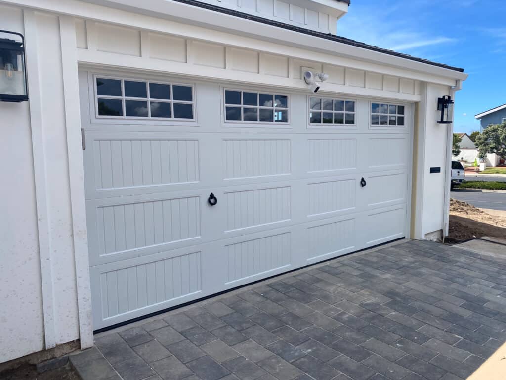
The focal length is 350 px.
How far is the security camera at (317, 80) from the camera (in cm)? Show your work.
Endpoints: (303, 77), (328, 77)
Actual size: about 32.2 cm
Size in the image = 328 - 303 = 25 px
Depth = focal length * actual size / size in the image = 350 * 32.2 / 25 = 450.8 cm
